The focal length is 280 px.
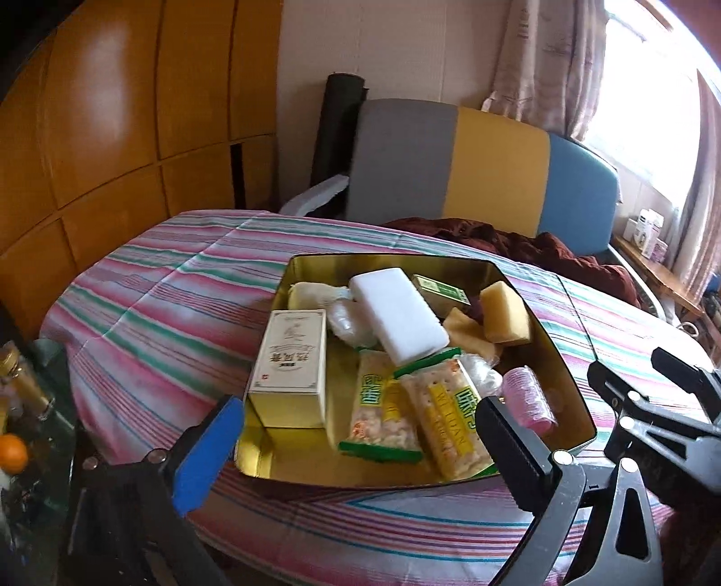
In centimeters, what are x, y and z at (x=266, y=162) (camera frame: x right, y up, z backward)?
(-46.3, 77.2, -118.9)

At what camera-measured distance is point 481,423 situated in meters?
0.092

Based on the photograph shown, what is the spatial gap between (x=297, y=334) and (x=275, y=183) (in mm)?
1371

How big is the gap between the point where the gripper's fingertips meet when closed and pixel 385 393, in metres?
0.092

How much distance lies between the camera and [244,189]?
42.90 inches

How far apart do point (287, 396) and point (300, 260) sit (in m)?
0.209

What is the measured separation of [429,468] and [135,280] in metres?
0.530

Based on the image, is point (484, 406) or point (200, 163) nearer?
point (484, 406)

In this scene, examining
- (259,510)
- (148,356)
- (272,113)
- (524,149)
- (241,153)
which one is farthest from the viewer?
(272,113)

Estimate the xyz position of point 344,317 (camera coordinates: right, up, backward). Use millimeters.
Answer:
(-13, -2, -254)

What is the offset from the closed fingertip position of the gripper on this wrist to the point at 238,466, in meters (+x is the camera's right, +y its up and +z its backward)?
(-0.071, -0.054, -0.004)

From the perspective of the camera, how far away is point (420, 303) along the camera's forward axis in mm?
259

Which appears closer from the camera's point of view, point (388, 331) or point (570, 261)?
point (388, 331)

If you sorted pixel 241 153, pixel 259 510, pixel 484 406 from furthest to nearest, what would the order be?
pixel 241 153 → pixel 259 510 → pixel 484 406

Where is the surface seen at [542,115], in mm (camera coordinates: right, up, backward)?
(782, 851, -745)

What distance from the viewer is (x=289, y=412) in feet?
0.634

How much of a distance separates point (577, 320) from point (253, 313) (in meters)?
0.496

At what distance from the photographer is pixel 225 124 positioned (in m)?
0.825

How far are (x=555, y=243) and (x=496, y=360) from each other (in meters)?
0.728

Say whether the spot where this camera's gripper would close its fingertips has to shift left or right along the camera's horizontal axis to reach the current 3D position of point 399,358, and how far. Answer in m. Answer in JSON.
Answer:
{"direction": "right", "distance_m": 0.034}

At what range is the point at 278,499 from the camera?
0.164 meters

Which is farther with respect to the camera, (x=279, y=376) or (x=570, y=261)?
(x=570, y=261)

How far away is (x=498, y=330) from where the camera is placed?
243mm

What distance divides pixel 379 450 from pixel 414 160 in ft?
3.280

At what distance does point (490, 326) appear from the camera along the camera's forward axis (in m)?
0.253

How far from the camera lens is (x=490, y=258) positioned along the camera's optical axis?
19.10 inches

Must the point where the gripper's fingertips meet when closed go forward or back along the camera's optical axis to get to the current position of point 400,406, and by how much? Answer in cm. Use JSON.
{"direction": "forward", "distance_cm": 7.4}
